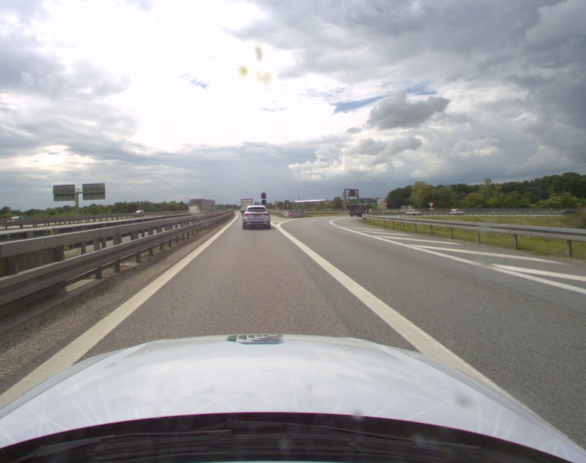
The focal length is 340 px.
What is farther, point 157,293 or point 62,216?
point 62,216

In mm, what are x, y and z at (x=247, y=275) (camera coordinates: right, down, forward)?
(-1022, 949, 7558)

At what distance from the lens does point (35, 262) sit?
16.8 ft

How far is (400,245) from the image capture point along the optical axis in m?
13.2

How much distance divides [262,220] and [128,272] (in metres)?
13.8

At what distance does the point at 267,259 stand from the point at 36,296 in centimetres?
582

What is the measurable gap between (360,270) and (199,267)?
3.88 meters

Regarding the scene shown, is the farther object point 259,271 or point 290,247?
point 290,247

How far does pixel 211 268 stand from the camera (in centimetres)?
847

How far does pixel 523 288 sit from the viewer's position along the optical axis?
264 inches

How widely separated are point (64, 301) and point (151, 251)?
605cm

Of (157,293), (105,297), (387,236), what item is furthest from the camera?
(387,236)

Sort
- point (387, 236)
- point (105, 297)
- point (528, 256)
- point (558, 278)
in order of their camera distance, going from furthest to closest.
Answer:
point (387, 236)
point (528, 256)
point (558, 278)
point (105, 297)

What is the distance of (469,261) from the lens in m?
9.66

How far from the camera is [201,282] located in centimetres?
684

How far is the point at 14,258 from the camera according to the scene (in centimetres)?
446

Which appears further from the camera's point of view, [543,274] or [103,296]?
[543,274]

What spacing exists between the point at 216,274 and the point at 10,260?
398cm

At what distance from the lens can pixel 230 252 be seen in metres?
11.2

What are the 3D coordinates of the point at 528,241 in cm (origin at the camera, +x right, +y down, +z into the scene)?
(922, 33, 1497)

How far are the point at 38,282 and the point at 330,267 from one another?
601 centimetres

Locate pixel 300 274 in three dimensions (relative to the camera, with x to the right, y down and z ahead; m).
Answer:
(0.12, 0.92, 7.75)

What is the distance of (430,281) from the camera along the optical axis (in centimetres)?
708
